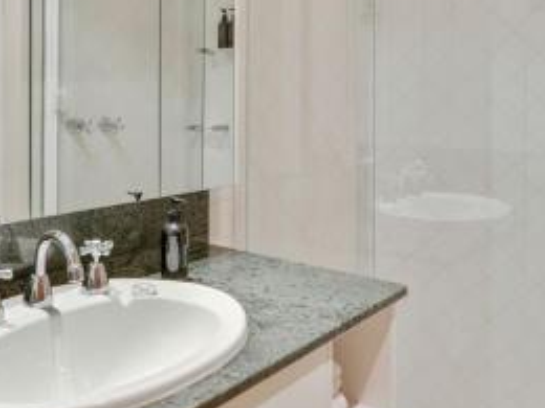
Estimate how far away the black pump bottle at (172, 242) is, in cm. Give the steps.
Edges: (174, 196), (174, 278)
Actual size: about 18.1 cm
Apparent size = 278 - 196 = 82 px
Focal length: about 640 px
Depth = focal length * actual size / apparent size = 640 * 18.1 / 82 = 141.3 cm
